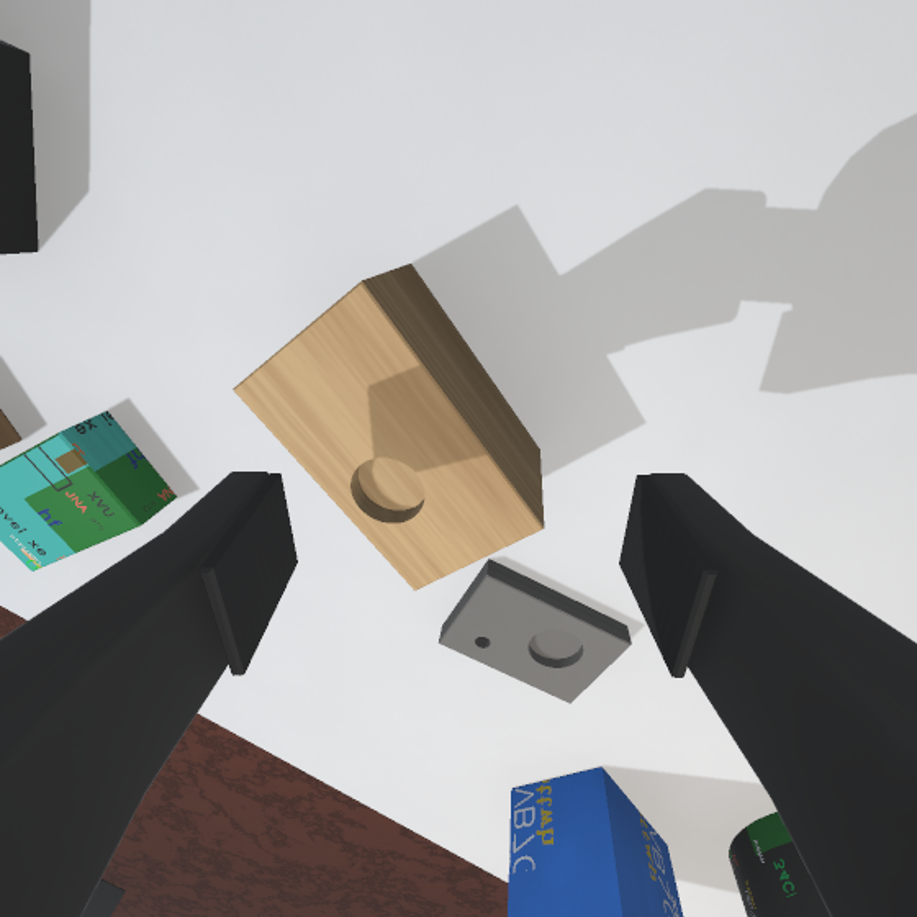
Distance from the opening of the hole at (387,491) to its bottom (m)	0.006 metres
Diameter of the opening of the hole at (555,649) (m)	0.022 metres
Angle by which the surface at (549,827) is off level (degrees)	90 degrees
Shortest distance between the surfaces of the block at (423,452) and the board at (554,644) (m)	0.030 metres
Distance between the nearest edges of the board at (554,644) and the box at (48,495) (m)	0.121 metres
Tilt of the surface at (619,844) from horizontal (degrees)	89 degrees
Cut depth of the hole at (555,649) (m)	0.004 metres
